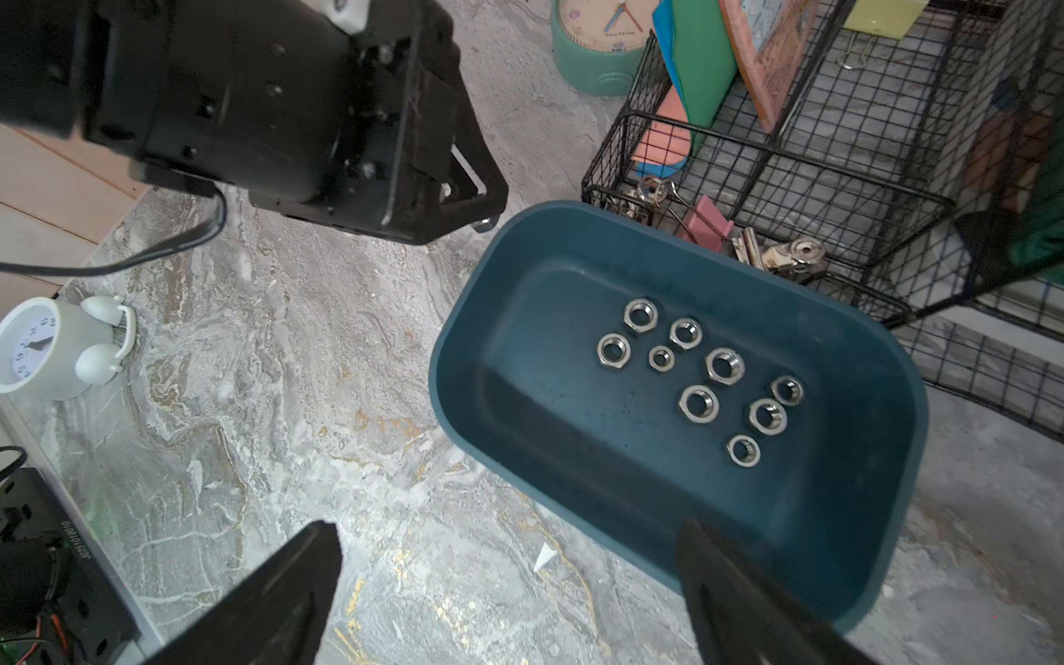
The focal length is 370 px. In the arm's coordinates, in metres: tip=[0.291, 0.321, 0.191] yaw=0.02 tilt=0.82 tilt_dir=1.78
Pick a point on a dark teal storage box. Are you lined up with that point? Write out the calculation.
Dark teal storage box: pixel (578, 430)
Going straight down, the gripper lands at: (553, 502)
Gap right in the picture ~ 0.013 m
Gap up in the picture ~ 0.041 m
Picture right, in the arm's axes = (cos(yaw), sin(yaw)) = (cos(0.02), sin(0.02)) = (1.000, 0.020)
Picture up, in the arm's axes = (-sin(yaw), cos(yaw)) = (-0.020, 1.000)
Move = gap right * picture right + gap up * picture up = 0.013 * (1.000, 0.020) + 0.041 * (-0.020, 1.000) = (0.012, 0.041) m
Target = tip + move = (0.291, 0.321) + (0.012, 0.041) = (0.303, 0.362) m
Length of the move = sqrt(0.012**2 + 0.041**2) = 0.043 m
Lined up (within 0.02 m)? 0.043 >= 0.02, so no
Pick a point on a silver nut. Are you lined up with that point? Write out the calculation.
Silver nut: pixel (766, 405)
Going straight down, the gripper lands at: (553, 502)
Gap right in the picture ~ 0.137 m
Gap up in the picture ~ 0.054 m
Picture right, in the arm's axes = (cos(yaw), sin(yaw)) = (cos(0.02), sin(0.02)) = (1.000, 0.020)
Picture up, in the arm's axes = (-sin(yaw), cos(yaw)) = (-0.020, 1.000)
Move = gap right * picture right + gap up * picture up = 0.137 * (1.000, 0.020) + 0.054 * (-0.020, 1.000) = (0.136, 0.057) m
Target = tip + move = (0.291, 0.321) + (0.136, 0.057) = (0.427, 0.378) m
Length of the move = sqrt(0.136**2 + 0.057**2) = 0.147 m
Lined up (within 0.02 m)? 0.147 >= 0.02, so no
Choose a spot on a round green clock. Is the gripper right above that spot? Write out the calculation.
Round green clock: pixel (600, 31)
Going straight down, the gripper lands at: (553, 502)
Gap right in the picture ~ 0.048 m
Gap up in the picture ~ 0.357 m
Picture right, in the arm's axes = (cos(yaw), sin(yaw)) = (cos(0.02), sin(0.02)) = (1.000, 0.020)
Picture up, in the arm's axes = (-sin(yaw), cos(yaw)) = (-0.020, 1.000)
Move = gap right * picture right + gap up * picture up = 0.048 * (1.000, 0.020) + 0.357 * (-0.020, 1.000) = (0.041, 0.358) m
Target = tip + move = (0.291, 0.321) + (0.041, 0.358) = (0.332, 0.679) m
Length of the move = sqrt(0.041**2 + 0.358**2) = 0.360 m
Lined up (within 0.02 m)? 0.360 >= 0.02, so no
